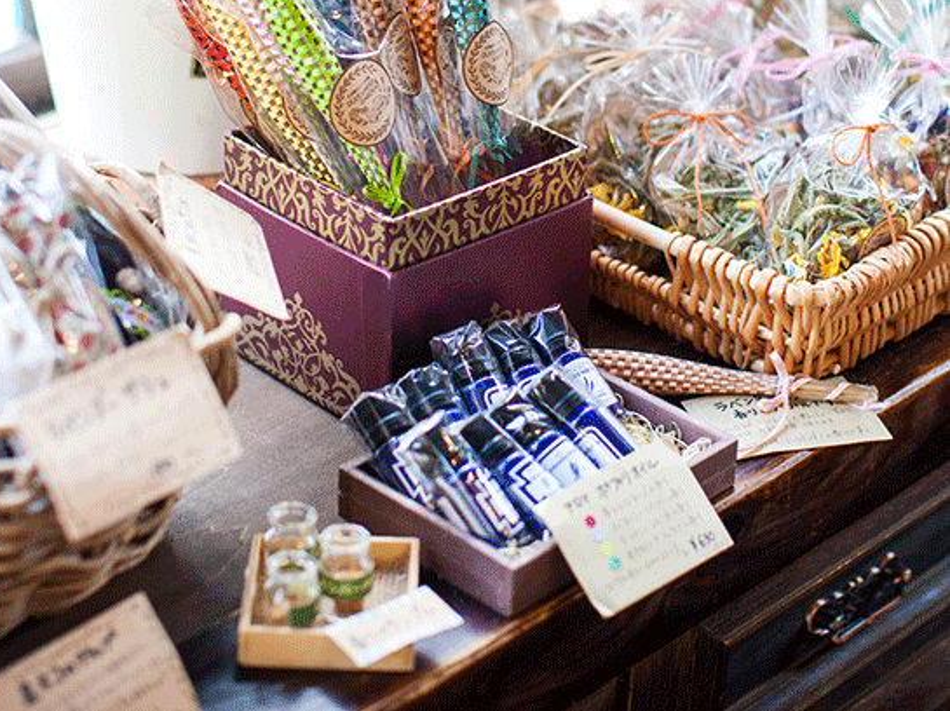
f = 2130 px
Let me know the depth of the purple gift box @ (x=407, y=264). [centimeters] Round it. Number only.
109
Are the camera and the handwritten price tag @ (x=126, y=433) separated by more than 200 cm? Answer yes or no.
No.
Compare the wooden tray @ (x=312, y=638) with the surface at (x=682, y=93): which one is closer to the camera?
wooden tray @ (x=312, y=638)
Given the surface at (x=825, y=105) and the surface at (x=708, y=464), return the one closer to the camera.
surface at (x=708, y=464)
What's the depth of the surface at (x=311, y=283) in this frame (centimeters)? Round it. Number only.
113
